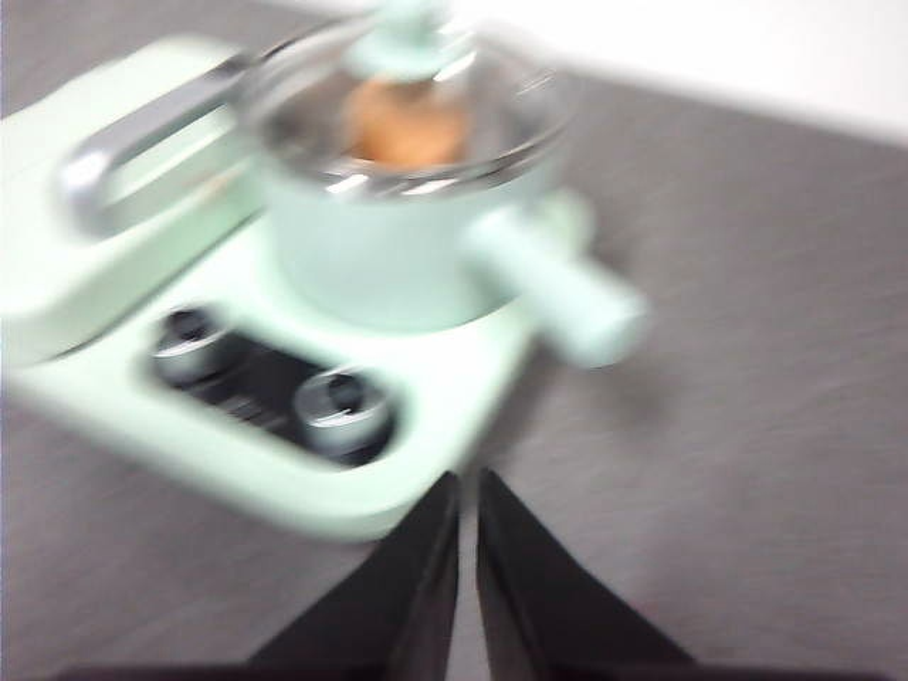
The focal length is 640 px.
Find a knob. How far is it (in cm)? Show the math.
Location: (196, 346)
Edge pixels: (164, 378), (221, 321)
Size in the image = sqrt((221 - 164)^2 + (378 - 321)^2) = 81 px
Actual size: about 3.6 cm
Distance = focal length * actual size / size in the image = 640 * 3.6 / 81 = 28.4 cm
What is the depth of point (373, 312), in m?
0.316
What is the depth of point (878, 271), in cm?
46.0
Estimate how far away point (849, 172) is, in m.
0.549
